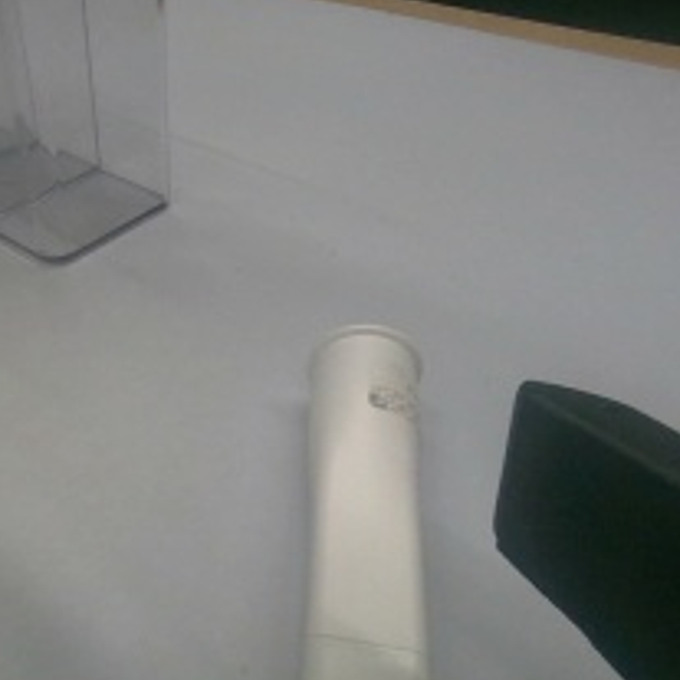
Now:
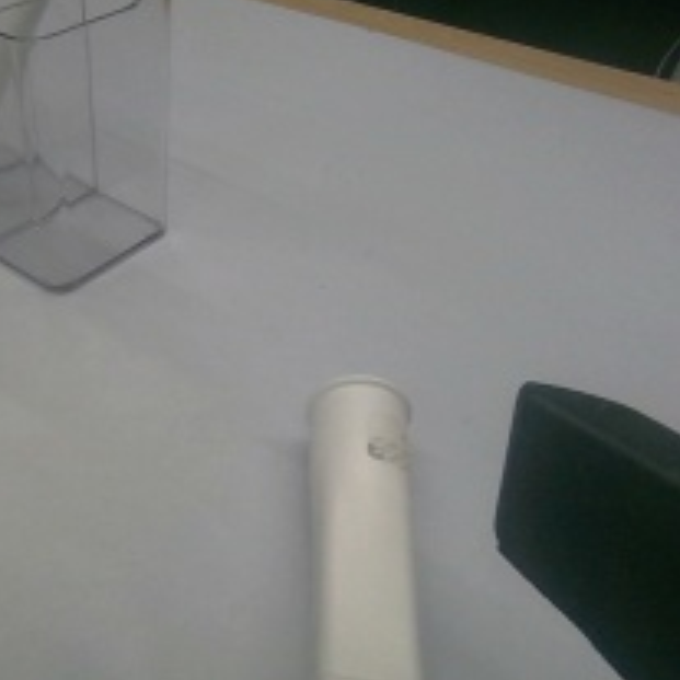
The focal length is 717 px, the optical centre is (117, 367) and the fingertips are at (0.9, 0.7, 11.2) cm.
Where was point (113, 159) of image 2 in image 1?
[115, 138]
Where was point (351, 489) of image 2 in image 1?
[350, 441]
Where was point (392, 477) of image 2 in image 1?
[397, 428]
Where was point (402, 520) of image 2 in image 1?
[406, 472]
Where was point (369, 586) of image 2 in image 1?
[366, 540]
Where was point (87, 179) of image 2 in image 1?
[89, 157]
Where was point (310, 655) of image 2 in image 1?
[302, 621]
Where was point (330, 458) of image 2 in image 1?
[329, 411]
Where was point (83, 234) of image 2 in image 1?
[83, 208]
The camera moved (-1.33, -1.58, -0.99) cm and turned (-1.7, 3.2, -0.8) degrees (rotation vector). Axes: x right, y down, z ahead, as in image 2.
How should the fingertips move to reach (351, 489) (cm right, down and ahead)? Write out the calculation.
In image 1: (350, 441)
Lens distortion: small
Without the rotation = (350, 441) rotated by (1.7, -3.2, 0.8) degrees = (305, 421)
Disparity in y = 421 - 489 = -68 px
Pixels from centre = 421 - 367 = 54 px
Depth = (focal length × move down - pixels from centre × move ahead) / disparity = (717 × (-1.58) - 54 × (-0.99)) / (-68) = (-1132.86 - (-53.46)) / (-68) = -1079.4 / (-68) = 15.9 cm
Right of the camera = (x - centre x) × depth / focal length = (351 - 117) × 15.9 / 717 = 5.2 cm
Down from the camera = (y - centre y) × depth / focal length = (489 - 367) × 15.9 / 717 = 2.7 cm
Offset = (right, down, depth) - fingertips = (5.2, 2.7, 15.9) - (0.9, 0.7, 11.2) = (4.3, 2.0, 4.7) cm
Between the fingers? no
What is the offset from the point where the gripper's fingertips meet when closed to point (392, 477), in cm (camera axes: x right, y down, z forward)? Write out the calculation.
In image 1: (397, 428)
Lens distortion: small
Without the rotation = (397, 428) rotated by (1.7, -3.2, 0.8) degrees = (351, 409)
Disparity in y = 409 - 477 = -68 px
Pixels from centre = 409 - 367 = 42 px
Depth = (focal length × move down - pixels from centre × move ahead) / disparity = (717 × (-1.58) - 42 × (-0.99)) / (-68) = (-1132.86 - (-41.58)) / (-68) = -1091.28 / (-68) = 16.0 cm
Right of the camera = (x - centre x) × depth / focal length = (392 - 117) × 16.0 / 717 = 6.1 cm
Down from the camera = (y - centre y) × depth / focal length = (477 - 367) × 16.0 / 717 = 2.5 cm
Offset = (right, down, depth) - fingertips = (6.1, 2.5, 16.0) - (0.9, 0.7, 11.2) = (5.2, 1.8, 4.8) cm
Between the fingers? no
